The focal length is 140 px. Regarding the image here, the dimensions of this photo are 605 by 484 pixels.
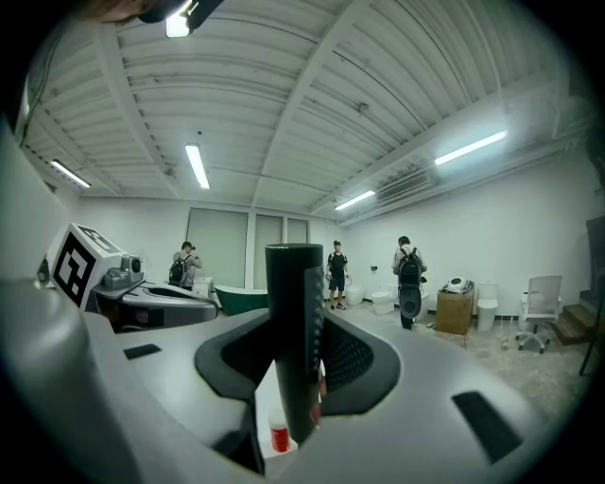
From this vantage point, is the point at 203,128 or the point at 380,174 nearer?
the point at 203,128

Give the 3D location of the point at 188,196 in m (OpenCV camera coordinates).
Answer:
(-2.872, -1.076, 2.969)

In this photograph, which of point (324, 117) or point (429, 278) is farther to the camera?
point (429, 278)

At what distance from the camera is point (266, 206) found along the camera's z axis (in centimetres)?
377.8

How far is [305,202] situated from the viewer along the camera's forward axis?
13.239 feet

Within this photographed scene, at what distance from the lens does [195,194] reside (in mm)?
3058

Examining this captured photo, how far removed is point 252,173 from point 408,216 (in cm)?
355.4

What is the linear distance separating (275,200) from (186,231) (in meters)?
2.515

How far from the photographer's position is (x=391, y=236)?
3396 millimetres

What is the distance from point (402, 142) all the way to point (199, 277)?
15.952ft

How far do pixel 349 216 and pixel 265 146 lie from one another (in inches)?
140.02

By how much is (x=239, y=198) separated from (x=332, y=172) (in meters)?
2.445

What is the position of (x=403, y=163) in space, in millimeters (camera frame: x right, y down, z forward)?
(1821, -1368, 2087)

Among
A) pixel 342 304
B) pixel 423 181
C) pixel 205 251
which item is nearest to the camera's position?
pixel 423 181

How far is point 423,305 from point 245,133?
438.3 cm

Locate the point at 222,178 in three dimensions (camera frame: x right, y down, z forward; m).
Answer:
(-1.670, -1.269, 2.636)

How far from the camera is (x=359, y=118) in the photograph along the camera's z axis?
4.596ft

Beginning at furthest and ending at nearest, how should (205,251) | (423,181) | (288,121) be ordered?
(205,251), (423,181), (288,121)

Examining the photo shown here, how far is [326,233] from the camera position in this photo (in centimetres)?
469.1

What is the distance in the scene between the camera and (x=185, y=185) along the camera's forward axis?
2.709 meters

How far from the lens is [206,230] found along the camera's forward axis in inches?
131.83

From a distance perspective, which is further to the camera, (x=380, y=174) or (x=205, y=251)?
(x=205, y=251)

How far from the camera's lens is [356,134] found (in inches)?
65.07
